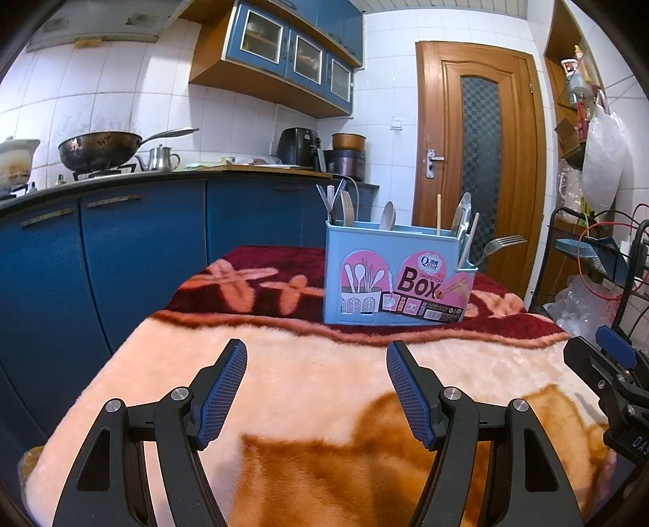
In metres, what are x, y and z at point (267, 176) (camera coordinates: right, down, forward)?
(-0.185, -0.365, 0.838)

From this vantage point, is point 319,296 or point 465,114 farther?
point 465,114

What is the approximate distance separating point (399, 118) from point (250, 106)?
95.9 cm

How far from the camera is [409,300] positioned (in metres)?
0.267

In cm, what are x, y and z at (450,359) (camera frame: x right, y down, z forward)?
(12.8, 8.0, 21.1)

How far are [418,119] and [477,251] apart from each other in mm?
919

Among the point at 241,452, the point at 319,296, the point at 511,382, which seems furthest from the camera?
the point at 319,296

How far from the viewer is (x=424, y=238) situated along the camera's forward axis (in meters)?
0.244

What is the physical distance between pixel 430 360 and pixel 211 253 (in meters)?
0.708

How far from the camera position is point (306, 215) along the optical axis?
109.5cm

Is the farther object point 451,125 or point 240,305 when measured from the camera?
point 451,125

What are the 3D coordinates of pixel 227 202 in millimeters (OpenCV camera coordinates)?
(-291, -240, 735)

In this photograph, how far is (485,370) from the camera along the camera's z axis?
0.190m

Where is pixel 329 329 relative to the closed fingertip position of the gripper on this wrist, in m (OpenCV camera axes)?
(0.011, 0.019, 0.128)

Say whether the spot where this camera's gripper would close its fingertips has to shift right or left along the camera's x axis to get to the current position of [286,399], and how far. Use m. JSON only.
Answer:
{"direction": "left", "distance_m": 0.023}

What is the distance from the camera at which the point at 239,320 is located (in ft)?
0.855

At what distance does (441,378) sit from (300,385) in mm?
120

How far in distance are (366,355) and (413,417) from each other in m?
0.142

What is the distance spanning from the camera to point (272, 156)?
4.725 ft

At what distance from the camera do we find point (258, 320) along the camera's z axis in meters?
0.265

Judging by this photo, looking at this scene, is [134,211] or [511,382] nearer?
[511,382]

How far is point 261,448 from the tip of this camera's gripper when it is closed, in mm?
78

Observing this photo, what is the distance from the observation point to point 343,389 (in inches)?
7.02

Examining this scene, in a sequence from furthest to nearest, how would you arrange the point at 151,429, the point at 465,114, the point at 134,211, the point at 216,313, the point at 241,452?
the point at 465,114 > the point at 134,211 > the point at 216,313 > the point at 241,452 > the point at 151,429

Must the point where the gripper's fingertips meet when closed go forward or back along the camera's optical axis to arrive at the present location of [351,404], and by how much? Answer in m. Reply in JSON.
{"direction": "forward", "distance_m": 0.034}

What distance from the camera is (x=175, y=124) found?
2.891ft

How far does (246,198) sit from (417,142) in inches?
47.03
